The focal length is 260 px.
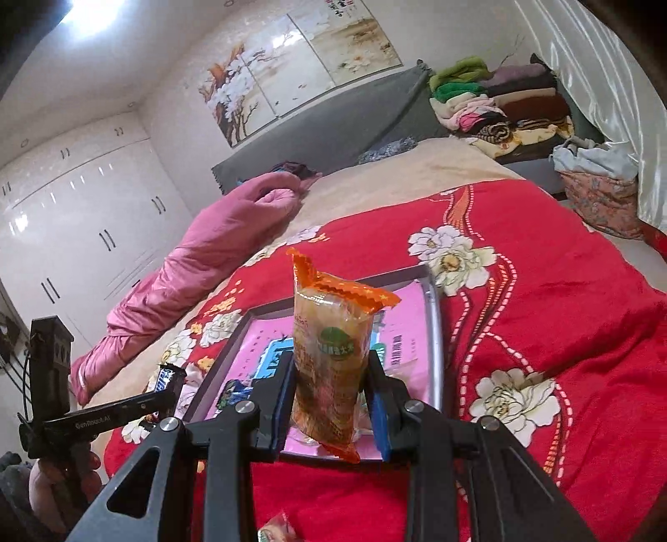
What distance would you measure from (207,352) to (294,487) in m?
0.293

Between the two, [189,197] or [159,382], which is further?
[189,197]

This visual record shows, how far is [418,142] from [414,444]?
1949mm

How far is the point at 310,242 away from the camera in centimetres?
63.9

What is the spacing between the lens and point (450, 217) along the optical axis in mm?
435

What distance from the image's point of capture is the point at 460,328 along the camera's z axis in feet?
0.725

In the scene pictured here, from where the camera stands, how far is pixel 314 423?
11.1 centimetres

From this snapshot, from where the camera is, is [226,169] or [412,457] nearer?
[412,457]

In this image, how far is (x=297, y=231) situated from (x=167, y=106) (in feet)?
9.375

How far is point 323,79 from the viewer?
5.366 ft

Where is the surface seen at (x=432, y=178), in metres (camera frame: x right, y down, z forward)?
(0.320, -0.356, 0.701)

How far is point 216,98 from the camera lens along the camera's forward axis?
1847mm

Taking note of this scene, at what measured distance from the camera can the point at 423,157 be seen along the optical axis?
1.014m

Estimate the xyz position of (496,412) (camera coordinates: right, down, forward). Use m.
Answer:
(0.139, 0.101, 0.165)

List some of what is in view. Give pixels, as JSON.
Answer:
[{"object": "small wrapped snack", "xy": [275, 532]}, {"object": "orange-topped clear snack packet", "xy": [329, 355]}]

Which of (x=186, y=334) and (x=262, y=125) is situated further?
(x=262, y=125)

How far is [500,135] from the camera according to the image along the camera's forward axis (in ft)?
3.224

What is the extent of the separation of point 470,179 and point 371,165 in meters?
1.009
